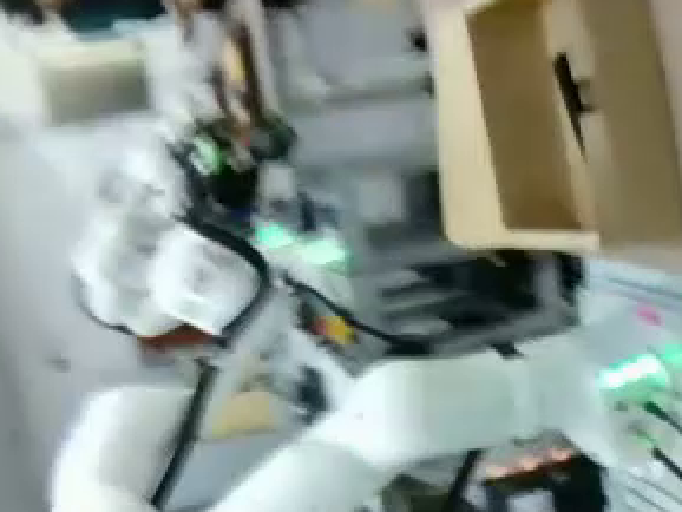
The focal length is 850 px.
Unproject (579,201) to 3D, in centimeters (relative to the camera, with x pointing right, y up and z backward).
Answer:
(23.6, 5.7, -83.5)

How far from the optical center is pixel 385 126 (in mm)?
4035

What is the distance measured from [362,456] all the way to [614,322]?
1.160ft

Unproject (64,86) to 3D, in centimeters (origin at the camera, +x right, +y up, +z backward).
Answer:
(-211.5, 133.6, -631.9)

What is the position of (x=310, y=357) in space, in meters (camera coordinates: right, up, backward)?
(-0.111, -0.359, -3.049)

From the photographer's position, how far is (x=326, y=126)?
3946mm

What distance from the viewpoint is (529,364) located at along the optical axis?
0.97m

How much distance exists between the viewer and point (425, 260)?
2.61 metres

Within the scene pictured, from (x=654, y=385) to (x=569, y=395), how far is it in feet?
0.34

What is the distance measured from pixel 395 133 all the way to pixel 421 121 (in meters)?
0.14

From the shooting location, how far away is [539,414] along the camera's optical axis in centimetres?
95.8

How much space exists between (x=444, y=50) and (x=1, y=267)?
595.7cm

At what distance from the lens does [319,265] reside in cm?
256.3

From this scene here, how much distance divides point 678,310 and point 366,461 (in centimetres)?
39.7

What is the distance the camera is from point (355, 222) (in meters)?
2.50

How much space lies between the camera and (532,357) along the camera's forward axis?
97.3 cm

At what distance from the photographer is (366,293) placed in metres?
2.54

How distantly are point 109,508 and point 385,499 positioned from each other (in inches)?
72.95
